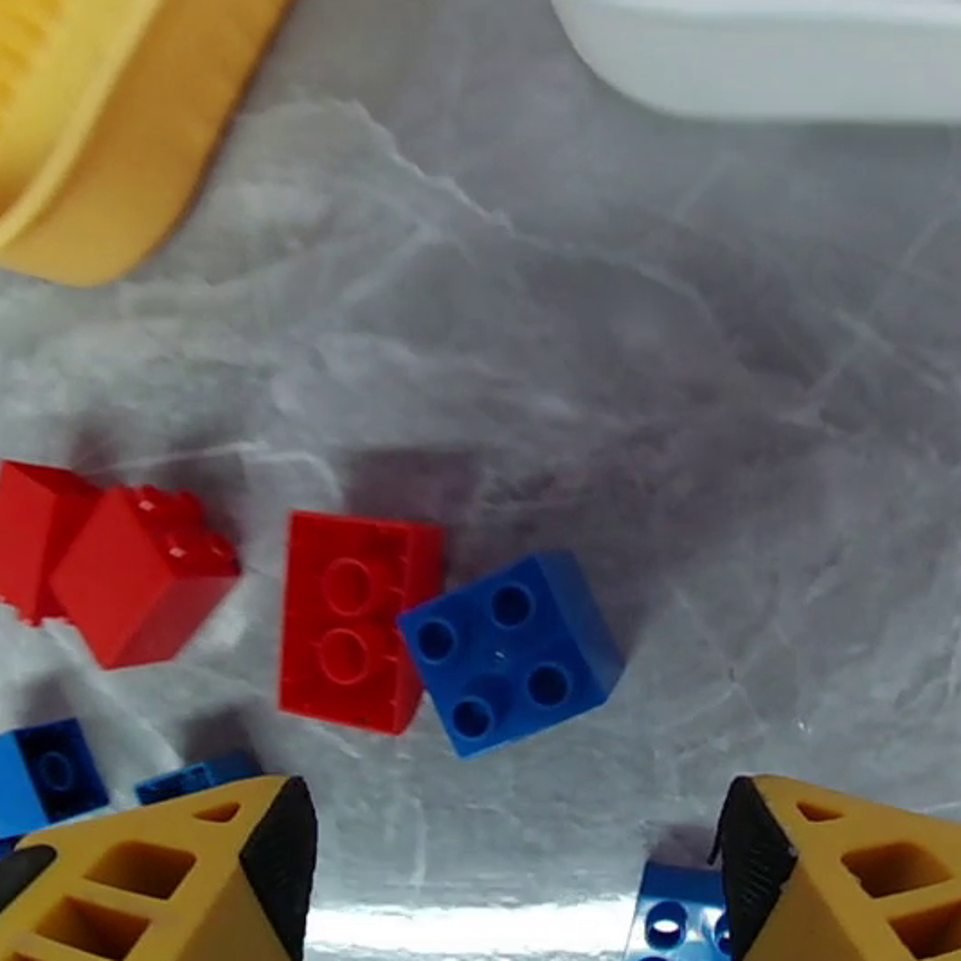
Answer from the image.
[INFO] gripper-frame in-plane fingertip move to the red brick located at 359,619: left 0.036 meters, then down 0.029 meters
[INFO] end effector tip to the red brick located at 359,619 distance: 0.086 meters
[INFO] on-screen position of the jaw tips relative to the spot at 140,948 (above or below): above
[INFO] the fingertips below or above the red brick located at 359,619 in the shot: below
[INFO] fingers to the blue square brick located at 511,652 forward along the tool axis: 0.046 meters
